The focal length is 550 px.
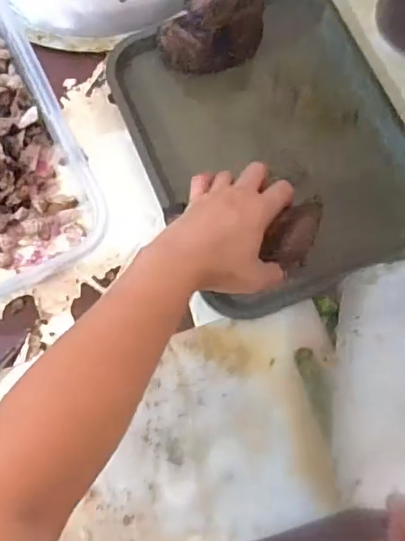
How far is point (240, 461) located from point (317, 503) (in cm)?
7.3

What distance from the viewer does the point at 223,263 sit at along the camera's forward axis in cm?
42.3

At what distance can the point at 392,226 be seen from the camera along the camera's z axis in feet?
1.877

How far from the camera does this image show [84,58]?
61.8cm

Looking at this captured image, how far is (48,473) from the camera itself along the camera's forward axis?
28.7cm

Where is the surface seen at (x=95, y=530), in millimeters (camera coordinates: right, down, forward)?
(-98, 238, 499)

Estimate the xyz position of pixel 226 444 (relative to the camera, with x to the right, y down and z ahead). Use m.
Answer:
(0.021, 0.162, 0.522)

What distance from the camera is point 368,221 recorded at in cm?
57.5

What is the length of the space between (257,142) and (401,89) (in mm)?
175

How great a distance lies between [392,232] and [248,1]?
0.271 m

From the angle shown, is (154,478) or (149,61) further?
(149,61)

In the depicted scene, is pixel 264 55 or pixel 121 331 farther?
pixel 264 55

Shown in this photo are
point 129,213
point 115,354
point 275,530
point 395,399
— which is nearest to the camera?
point 115,354

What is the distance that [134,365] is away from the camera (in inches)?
14.34

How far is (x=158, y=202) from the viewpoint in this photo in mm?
563

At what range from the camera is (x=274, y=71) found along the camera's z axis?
0.610 m

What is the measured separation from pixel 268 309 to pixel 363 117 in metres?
0.225

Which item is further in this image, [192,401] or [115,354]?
[192,401]

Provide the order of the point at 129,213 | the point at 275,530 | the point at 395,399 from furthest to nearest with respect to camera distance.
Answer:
the point at 129,213 > the point at 275,530 > the point at 395,399

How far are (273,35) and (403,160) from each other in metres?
0.196

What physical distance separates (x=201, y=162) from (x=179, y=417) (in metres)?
0.262

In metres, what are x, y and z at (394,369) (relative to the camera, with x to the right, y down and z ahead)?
(0.149, 0.078, 0.456)

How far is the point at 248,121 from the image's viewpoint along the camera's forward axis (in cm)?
59.5
